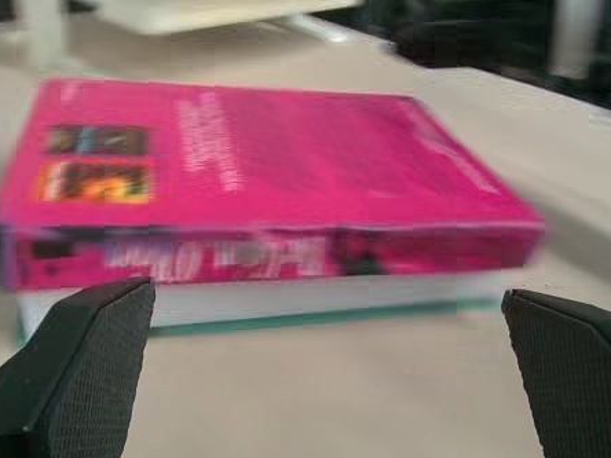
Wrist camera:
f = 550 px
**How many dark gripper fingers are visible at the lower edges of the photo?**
Two fingers

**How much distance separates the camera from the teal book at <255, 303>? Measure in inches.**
9.4

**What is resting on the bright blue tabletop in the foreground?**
The tabletop is beige rather than bright blue, and a pink, book-like item is stacked on it above white and teal layers.

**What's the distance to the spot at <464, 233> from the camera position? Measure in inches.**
9.5

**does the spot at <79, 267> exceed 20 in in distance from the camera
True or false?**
false

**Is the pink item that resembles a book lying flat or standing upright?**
Lying flat

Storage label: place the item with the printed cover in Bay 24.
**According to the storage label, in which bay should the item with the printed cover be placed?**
The item with the printed cover should be placed in Bay 24.

